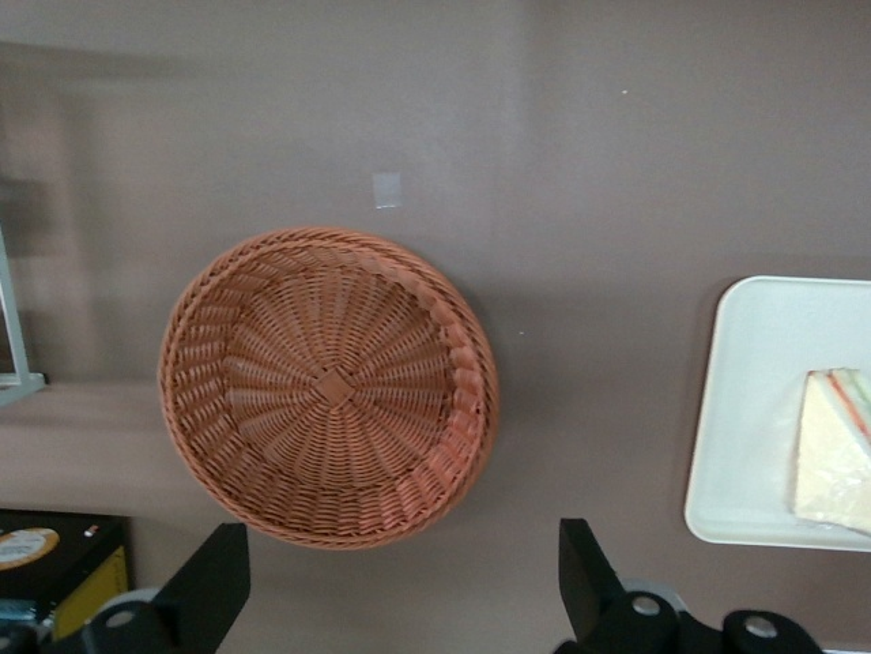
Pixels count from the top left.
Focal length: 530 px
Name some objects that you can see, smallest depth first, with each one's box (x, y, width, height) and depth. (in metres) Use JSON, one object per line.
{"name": "black yellow box", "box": [0, 510, 131, 129], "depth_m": 0.467}
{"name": "white tray", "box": [685, 277, 186, 275], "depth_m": 0.476}
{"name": "brown wicker basket", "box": [159, 228, 339, 321], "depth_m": 0.498}
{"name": "light blue metal frame", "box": [0, 217, 45, 189], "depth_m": 0.498}

